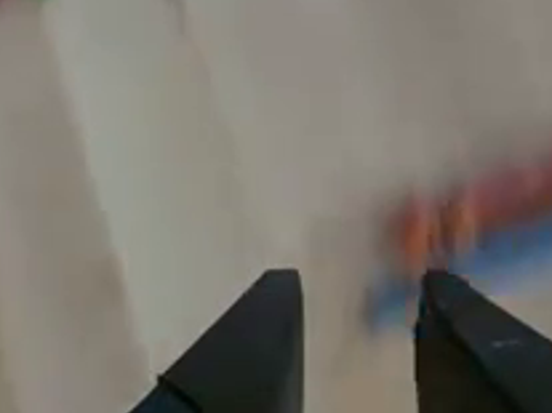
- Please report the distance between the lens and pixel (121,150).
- Pixel (121,150) sits about 10.2in away.
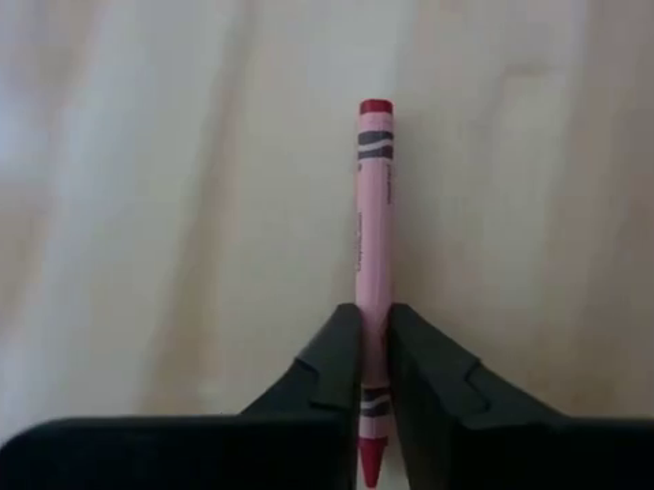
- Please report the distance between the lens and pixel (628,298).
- Pixel (628,298) sits about 3.9in away.
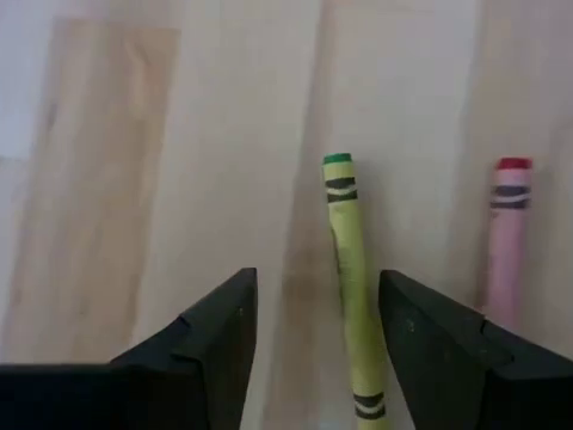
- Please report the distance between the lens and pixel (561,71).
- Pixel (561,71) sits about 4.4in away.
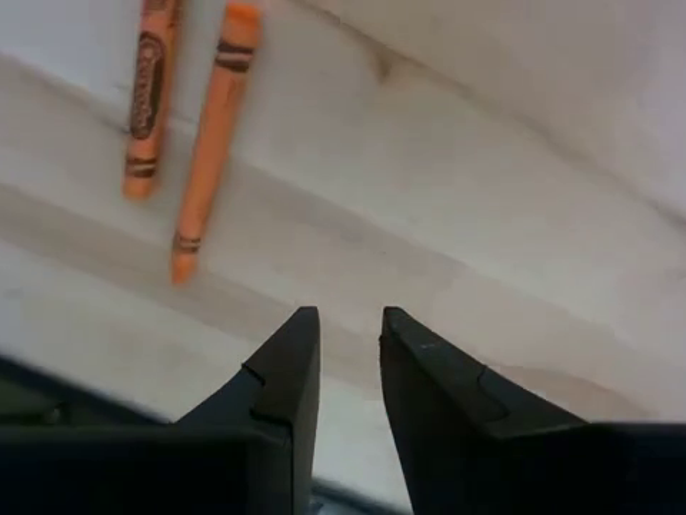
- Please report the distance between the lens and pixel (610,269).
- Pixel (610,269) sits about 5.5in away.
